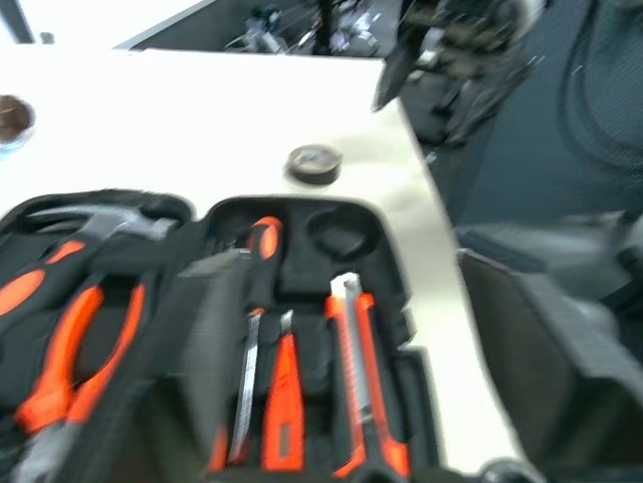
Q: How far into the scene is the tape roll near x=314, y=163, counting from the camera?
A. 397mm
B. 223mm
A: A.
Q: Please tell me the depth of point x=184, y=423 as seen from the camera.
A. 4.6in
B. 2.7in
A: B.
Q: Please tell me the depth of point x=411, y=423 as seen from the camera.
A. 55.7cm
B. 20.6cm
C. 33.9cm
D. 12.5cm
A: B.
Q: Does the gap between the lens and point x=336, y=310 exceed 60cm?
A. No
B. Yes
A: A.
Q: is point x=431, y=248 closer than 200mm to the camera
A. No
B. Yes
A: A.
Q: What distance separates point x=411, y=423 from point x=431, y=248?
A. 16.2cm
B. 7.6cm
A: A.
